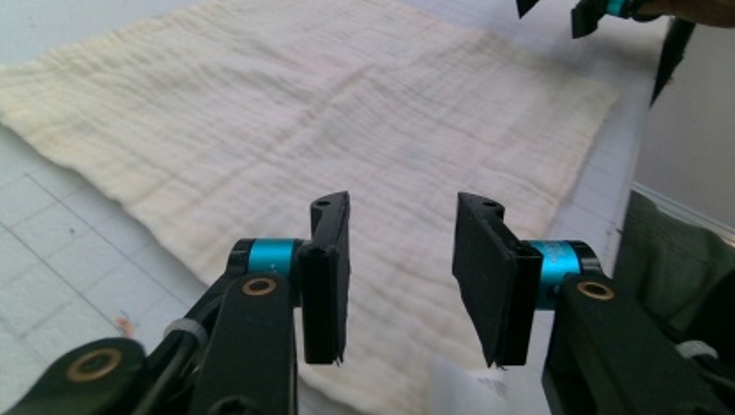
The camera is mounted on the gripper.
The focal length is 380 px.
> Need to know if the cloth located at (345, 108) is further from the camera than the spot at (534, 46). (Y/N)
N.
